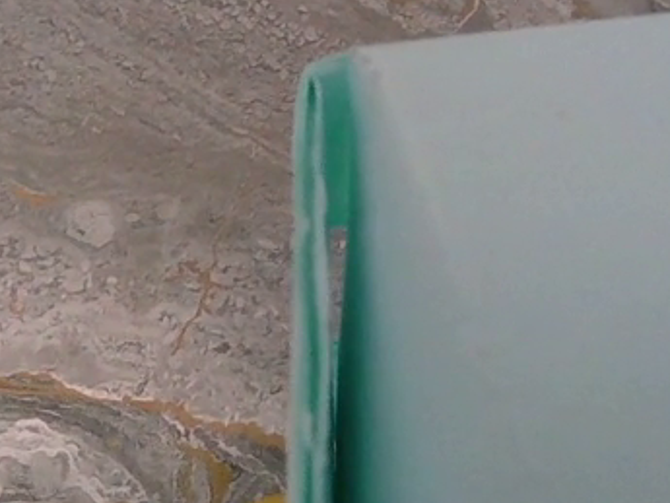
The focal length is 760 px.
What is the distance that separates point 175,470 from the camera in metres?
0.169

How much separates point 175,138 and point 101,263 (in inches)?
1.26

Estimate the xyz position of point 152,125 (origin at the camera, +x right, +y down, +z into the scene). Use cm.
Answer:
(-4.1, -2.8, 17.0)

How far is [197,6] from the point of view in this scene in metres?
0.172

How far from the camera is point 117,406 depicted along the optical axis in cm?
16.7

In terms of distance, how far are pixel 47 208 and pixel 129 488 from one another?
0.064 m

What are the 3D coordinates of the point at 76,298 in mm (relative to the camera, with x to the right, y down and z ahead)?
(-56, 10, 166)

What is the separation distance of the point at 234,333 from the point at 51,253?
43mm

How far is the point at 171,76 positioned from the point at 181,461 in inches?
3.38

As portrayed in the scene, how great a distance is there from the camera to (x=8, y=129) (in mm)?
165

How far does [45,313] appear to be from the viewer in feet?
0.542

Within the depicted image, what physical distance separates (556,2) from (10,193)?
135 millimetres

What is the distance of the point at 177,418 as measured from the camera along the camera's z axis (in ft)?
0.555

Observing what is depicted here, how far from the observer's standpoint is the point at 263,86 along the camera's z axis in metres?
0.174

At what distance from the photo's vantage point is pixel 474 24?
18.2 centimetres

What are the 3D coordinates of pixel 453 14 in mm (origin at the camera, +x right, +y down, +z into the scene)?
(28, -56, 181)

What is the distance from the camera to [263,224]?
0.173 metres

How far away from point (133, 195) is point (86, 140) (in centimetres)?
1.6
